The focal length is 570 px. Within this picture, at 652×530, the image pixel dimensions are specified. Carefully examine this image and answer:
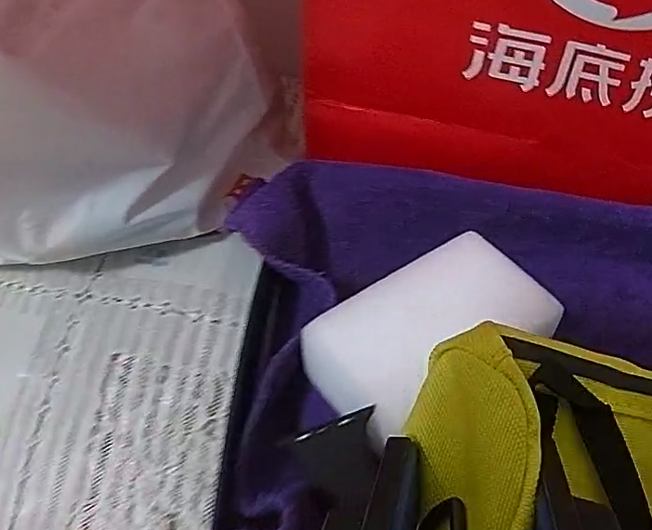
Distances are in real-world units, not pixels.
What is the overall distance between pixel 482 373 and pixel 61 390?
0.176 meters

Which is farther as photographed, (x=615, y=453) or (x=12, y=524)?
(x=12, y=524)

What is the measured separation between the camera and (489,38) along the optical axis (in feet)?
0.650

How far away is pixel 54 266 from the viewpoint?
0.251m

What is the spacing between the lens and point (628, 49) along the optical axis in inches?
7.26

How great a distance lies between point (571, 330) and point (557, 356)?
11.2 centimetres

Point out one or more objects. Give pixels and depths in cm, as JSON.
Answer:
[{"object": "purple towel", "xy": [599, 260], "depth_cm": 23.7}, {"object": "yellow pouch", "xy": [599, 456], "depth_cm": 11.8}]

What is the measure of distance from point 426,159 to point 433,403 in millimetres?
153

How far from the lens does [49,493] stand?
0.186 meters

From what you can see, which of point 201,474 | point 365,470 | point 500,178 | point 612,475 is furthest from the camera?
point 500,178

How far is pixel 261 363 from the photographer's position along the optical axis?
0.613 feet

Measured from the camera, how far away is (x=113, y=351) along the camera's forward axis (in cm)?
22.4

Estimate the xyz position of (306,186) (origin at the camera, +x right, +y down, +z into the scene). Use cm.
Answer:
(-0.8, -3.2, 23.3)

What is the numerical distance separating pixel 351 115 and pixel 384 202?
43 millimetres

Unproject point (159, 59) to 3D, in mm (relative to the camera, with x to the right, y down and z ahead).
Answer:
(-64, -74, 194)

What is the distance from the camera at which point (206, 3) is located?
0.671ft

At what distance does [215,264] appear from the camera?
0.252m

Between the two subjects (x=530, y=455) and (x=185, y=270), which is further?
(x=185, y=270)
